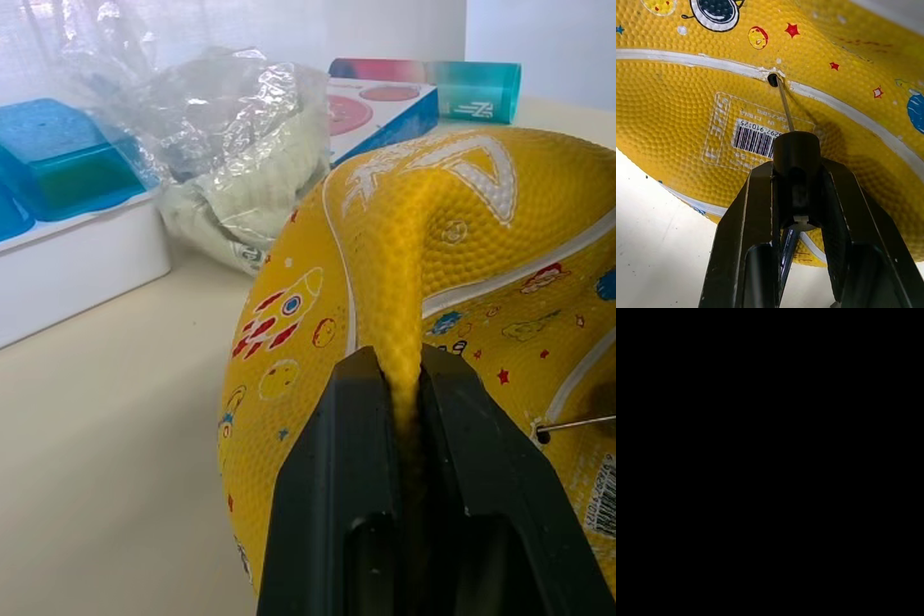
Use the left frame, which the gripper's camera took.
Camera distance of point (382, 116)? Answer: roughly 45.9 cm
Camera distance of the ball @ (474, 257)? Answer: roughly 11.1 cm
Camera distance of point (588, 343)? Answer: roughly 15.8 cm
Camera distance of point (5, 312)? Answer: roughly 30.9 cm
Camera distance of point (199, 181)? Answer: roughly 32.1 cm
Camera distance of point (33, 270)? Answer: roughly 31.0 cm
